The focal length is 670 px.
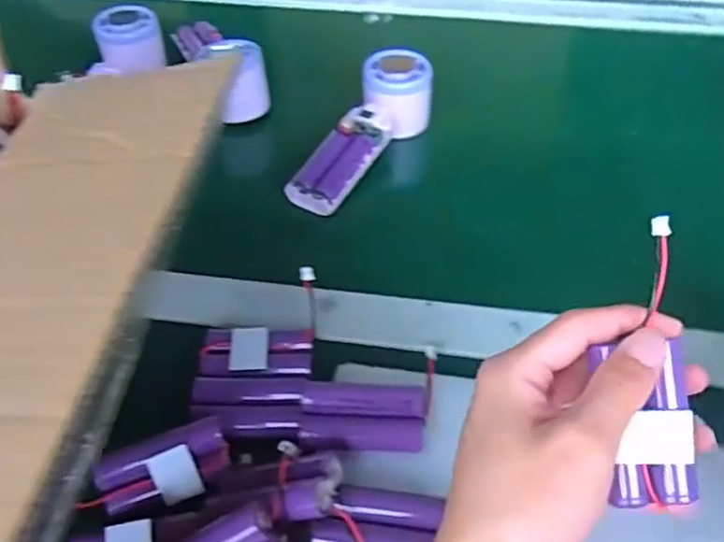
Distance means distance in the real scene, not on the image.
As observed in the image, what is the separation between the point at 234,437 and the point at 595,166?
2.185 feet

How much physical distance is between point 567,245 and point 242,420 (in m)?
0.652

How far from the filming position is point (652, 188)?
2.756 ft

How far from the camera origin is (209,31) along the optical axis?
26.36 inches

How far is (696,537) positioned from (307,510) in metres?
0.197

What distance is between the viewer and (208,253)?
55.9cm

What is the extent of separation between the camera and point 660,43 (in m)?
0.786

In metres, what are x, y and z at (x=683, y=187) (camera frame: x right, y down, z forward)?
(0.396, -0.103, 0.823)

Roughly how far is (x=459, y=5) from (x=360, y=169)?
0.320 meters

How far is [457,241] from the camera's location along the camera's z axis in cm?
92.6

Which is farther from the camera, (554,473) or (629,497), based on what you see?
(629,497)

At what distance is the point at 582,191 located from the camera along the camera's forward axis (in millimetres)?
878

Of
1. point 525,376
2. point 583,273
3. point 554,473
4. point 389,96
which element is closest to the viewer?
point 554,473

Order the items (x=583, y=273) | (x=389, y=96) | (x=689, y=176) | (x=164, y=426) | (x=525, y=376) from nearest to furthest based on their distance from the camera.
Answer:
(x=525, y=376) < (x=164, y=426) < (x=389, y=96) < (x=689, y=176) < (x=583, y=273)

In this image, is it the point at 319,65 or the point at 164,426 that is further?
the point at 319,65

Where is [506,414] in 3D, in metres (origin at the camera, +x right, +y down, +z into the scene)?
(0.054, 0.054, 0.250)

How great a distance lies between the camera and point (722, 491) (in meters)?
0.348

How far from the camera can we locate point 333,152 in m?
0.523

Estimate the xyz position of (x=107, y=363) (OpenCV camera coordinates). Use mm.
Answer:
(-78, 28, 203)

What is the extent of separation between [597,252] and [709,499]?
22.73 inches

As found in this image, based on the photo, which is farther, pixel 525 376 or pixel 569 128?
pixel 569 128

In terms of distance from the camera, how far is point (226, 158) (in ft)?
1.891

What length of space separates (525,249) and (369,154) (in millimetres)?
454
